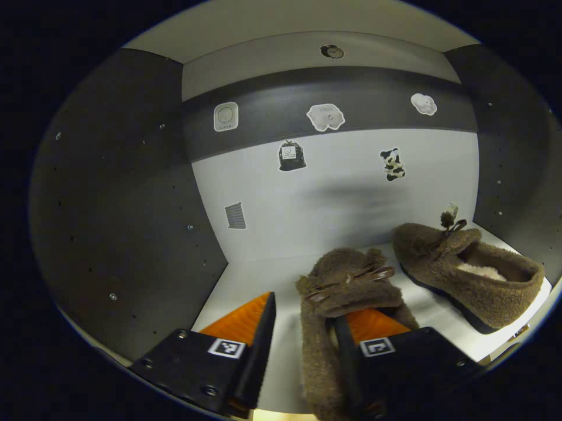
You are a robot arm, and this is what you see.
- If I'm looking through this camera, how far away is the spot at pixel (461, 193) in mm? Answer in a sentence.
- The camera is 213 mm from the spot at pixel (461, 193).
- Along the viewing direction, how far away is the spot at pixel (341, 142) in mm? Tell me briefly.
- Approximately 218 mm.
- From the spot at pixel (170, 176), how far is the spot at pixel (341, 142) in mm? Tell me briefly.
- About 225 mm apart.
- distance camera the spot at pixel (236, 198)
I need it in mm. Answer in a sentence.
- It's 268 mm away.
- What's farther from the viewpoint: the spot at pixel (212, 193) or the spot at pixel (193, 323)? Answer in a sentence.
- The spot at pixel (212, 193) is farther.
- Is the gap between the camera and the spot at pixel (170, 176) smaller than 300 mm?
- yep
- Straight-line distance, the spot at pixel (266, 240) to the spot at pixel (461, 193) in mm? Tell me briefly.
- Close to 360 mm.
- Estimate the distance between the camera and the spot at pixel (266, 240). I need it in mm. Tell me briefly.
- Close to 293 mm.
